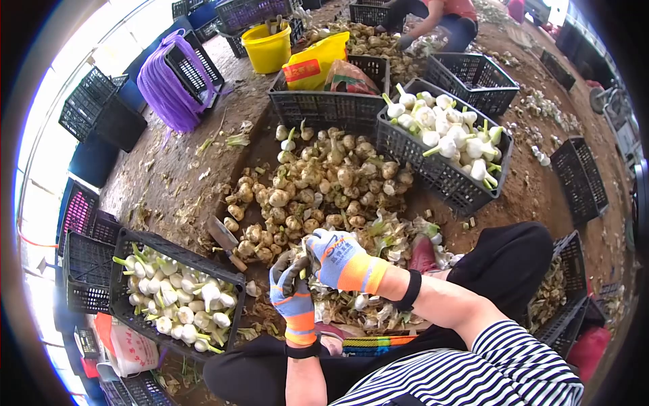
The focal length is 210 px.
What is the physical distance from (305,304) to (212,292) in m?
0.301

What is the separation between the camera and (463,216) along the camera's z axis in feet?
2.149

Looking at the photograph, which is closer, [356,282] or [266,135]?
[356,282]

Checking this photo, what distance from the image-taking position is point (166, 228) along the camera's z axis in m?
0.669

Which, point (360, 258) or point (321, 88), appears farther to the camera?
point (321, 88)

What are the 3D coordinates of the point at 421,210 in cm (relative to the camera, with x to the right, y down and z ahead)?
(32.1, -0.8, 70.7)

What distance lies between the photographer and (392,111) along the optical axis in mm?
566

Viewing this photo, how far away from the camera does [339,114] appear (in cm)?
73.3

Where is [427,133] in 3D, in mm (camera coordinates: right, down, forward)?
(276, -229, 533)

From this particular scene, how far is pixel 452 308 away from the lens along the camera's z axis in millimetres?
262

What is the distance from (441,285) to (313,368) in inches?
10.48

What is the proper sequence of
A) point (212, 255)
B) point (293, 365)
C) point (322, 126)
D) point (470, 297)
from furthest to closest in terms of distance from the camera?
point (322, 126) > point (212, 255) > point (293, 365) > point (470, 297)

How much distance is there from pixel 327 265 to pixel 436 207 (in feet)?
1.851

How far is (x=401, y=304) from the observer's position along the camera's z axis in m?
0.298

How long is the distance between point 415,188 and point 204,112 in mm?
1041

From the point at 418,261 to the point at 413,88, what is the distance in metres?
0.596

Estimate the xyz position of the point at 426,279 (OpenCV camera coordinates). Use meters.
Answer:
(0.151, 0.109, 0.301)

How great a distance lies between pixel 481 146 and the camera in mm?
492

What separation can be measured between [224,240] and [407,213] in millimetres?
666

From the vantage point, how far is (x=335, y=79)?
2.035ft

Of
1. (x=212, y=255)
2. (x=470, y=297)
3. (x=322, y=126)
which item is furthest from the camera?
(x=322, y=126)

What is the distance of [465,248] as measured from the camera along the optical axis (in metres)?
0.635

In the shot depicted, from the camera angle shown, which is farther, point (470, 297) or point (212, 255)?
point (212, 255)
